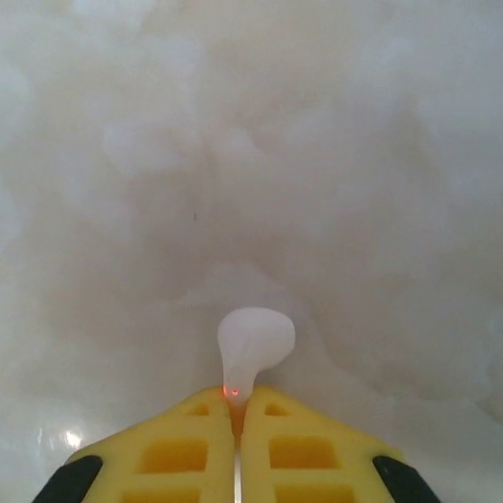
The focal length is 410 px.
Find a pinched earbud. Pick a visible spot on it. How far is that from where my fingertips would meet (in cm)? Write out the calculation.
Where the fingertips would meet: pixel (239, 411), depth ≈ 9.3 cm
Pinched earbud: pixel (255, 340), depth ≈ 9.2 cm
Forward = object depth - fingertip depth = 9.2 - 9.3 = -0.1 cm
Right of the fingertips ≈ 0.3 cm
Down from the fingertips ≈ -1.7 cm
Straight-line distance = √(forward² + right² + down²) = √((-0.1)² + 0.3² + (-1.7)²) = 1.7 cm
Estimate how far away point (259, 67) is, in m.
0.091
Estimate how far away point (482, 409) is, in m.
0.088
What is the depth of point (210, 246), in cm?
9.4
